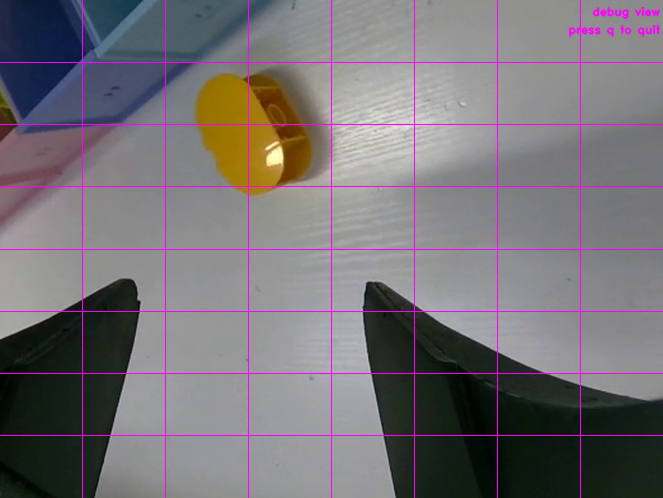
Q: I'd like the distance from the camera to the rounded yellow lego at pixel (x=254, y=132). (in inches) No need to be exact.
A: The camera is 10 in from the rounded yellow lego at pixel (x=254, y=132).
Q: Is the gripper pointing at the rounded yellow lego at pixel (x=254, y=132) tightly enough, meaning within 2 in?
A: yes
